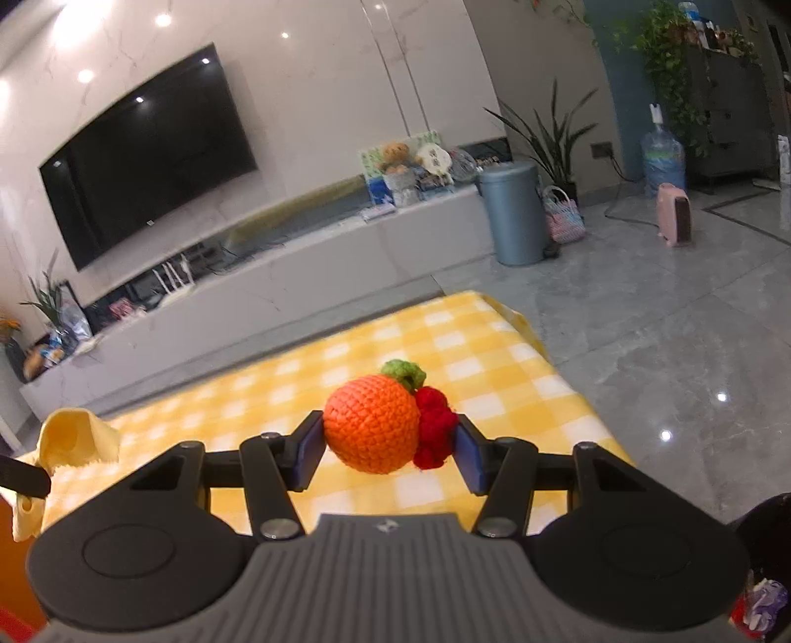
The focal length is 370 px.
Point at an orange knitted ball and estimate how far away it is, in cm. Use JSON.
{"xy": [372, 416], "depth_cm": 10.9}
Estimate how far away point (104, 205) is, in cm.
128.0
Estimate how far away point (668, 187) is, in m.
1.030
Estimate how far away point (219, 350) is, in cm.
152.7
